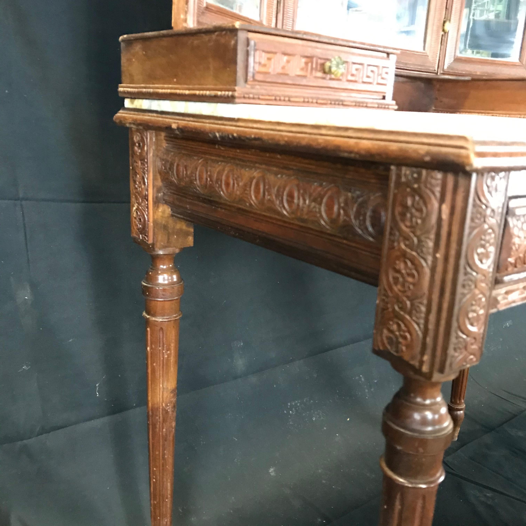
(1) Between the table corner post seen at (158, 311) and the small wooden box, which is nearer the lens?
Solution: small wooden box
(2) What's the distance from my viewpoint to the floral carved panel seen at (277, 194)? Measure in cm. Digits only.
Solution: 90.7
